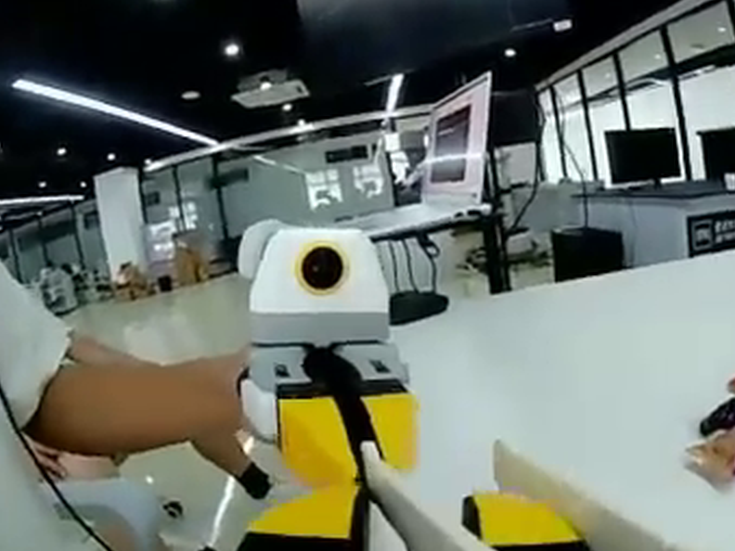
camera depth of pixel (527, 252):
13.7 ft.
camera depth of pixel (582, 59):
15.2 ft.
camera depth of pixel (553, 120):
17.2 ft.
camera depth of pixel (668, 341):
1.2 ft.
camera depth of pixel (677, 74):
10.5 ft.
